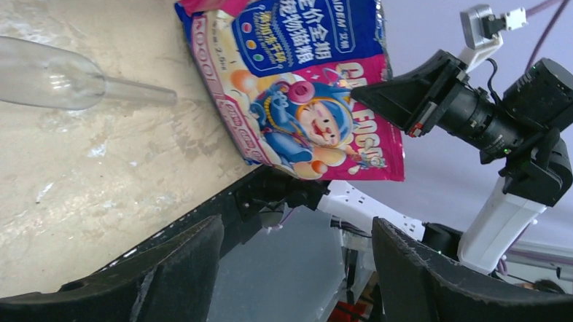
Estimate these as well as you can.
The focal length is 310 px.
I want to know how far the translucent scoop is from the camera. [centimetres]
33.4 centimeters

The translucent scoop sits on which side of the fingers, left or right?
left

